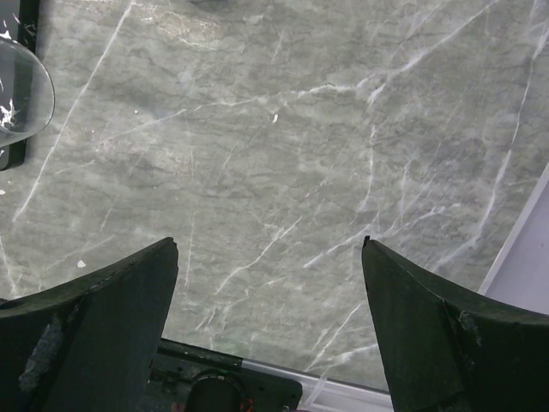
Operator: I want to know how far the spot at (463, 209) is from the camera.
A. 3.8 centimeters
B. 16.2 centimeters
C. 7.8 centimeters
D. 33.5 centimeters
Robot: D.
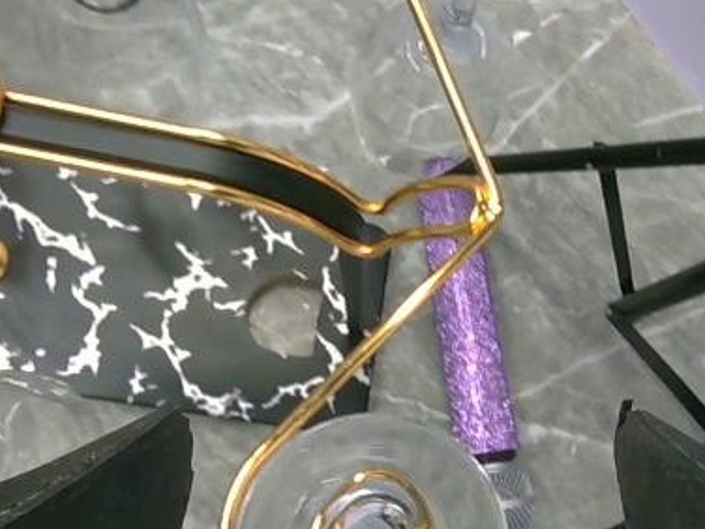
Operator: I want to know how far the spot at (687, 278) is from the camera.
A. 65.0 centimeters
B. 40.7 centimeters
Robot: B.
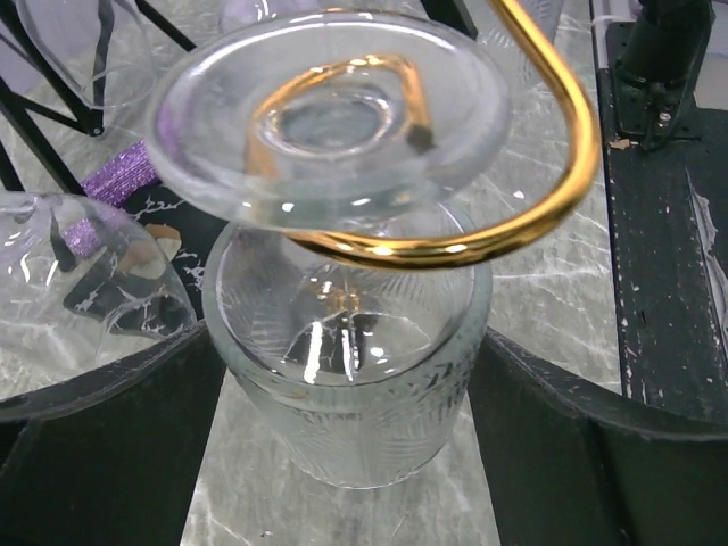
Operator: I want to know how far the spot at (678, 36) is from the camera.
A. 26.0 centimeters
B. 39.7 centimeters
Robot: B.
